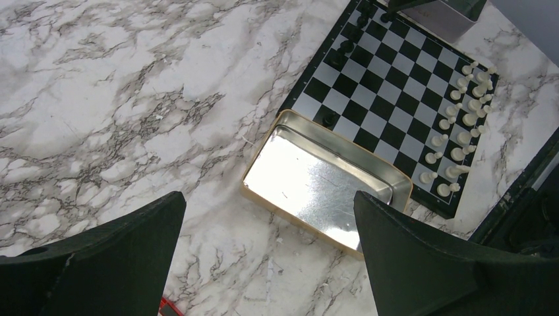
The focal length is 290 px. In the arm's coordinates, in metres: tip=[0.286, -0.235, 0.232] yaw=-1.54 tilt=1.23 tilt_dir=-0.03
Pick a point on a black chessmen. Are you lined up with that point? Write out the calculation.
Black chessmen: pixel (350, 40)
Where the gripper would land if lowered vertically: (245, 236)
Error right in the image ≈ 0.149 m
Error up in the image ≈ 0.295 m
Image right, in the arm's axes = (cos(yaw), sin(yaw)) = (cos(-1.54), sin(-1.54)) = (0.031, -1.000)
Image up, in the arm's axes = (-sin(yaw), cos(yaw)) = (1.000, 0.031)
Move = error right · image right + error up · image up = 0.149 · (0.031, -1.000) + 0.295 · (1.000, 0.031) = (0.300, -0.140) m
Goal = tip + move = (0.286, -0.235) + (0.300, -0.140) = (0.586, -0.375) m
Distance to move = √(0.300² + (-0.140)²) = 0.331 m
Lined up (within 0.02 m)? 0.331 ≥ 0.02, so no
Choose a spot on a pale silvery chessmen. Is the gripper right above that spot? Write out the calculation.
Pale silvery chessmen: pixel (469, 120)
Where the gripper would land if lowered vertically: (245, 236)
Error right in the image ≈ 0.336 m
Error up in the image ≈ 0.174 m
Image right, in the arm's axes = (cos(yaw), sin(yaw)) = (cos(-1.54), sin(-1.54)) = (0.031, -1.000)
Image up, in the arm's axes = (-sin(yaw), cos(yaw)) = (1.000, 0.031)
Move = error right · image right + error up · image up = 0.336 · (0.031, -1.000) + 0.174 · (1.000, 0.031) = (0.184, -0.331) m
Goal = tip + move = (0.286, -0.235) + (0.184, -0.331) = (0.470, -0.566) m
Distance to move = √(0.184² + (-0.331)²) = 0.379 m
Lined up (within 0.02 m)? 0.379 ≥ 0.02, so no
